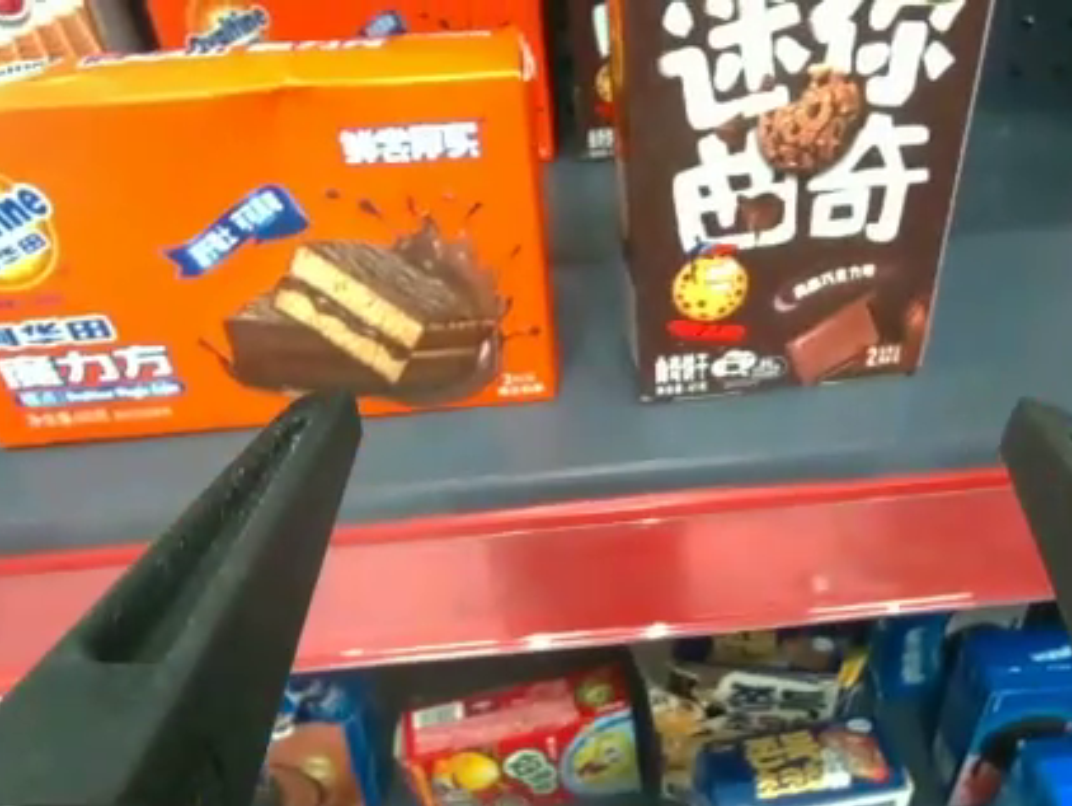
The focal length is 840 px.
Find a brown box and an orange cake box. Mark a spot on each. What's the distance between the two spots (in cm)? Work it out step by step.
Brown box: pixel (793, 102), depth: about 20.9 cm
Orange cake box: pixel (184, 237), depth: about 22.2 cm
Difference across the image: about 16.3 cm
Depth difference = 22.2 - 20.9 = 1.3 cm
Total distance = sqrt(difference across the image^2 + depth difference^2) = sqrt(16.3^2 + 1.3^2) = 16.4 cm
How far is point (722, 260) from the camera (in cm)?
23.5
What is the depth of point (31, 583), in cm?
22.0
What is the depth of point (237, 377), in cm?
25.2
